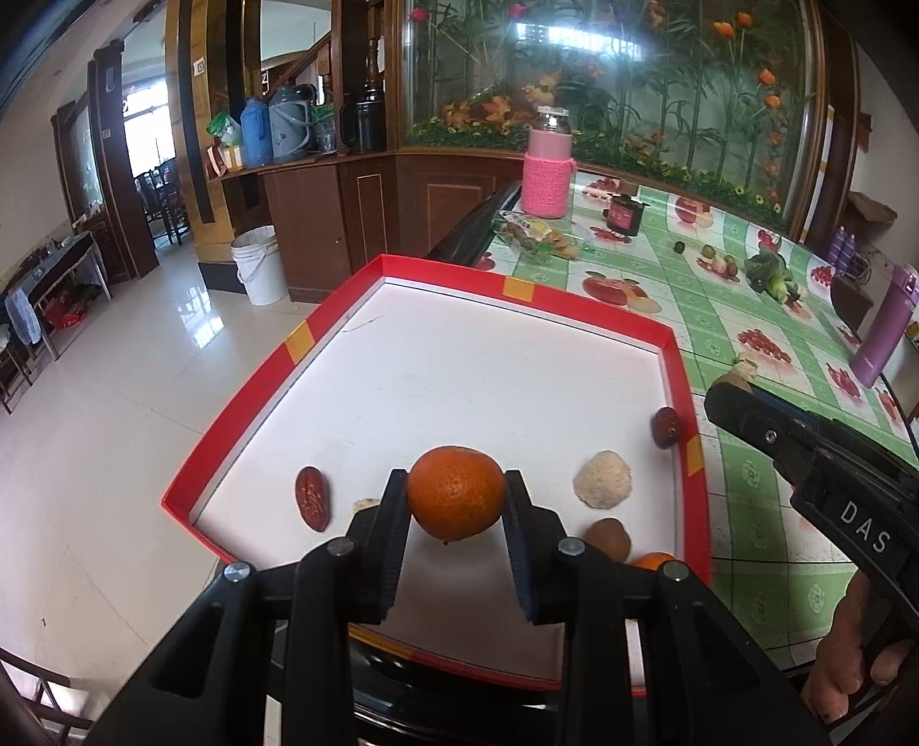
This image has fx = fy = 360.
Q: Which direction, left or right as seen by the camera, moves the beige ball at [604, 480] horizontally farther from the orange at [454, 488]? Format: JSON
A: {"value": "right"}
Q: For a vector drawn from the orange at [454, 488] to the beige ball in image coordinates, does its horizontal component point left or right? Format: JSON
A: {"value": "right"}
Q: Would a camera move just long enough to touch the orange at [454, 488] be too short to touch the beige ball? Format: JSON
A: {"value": "yes"}
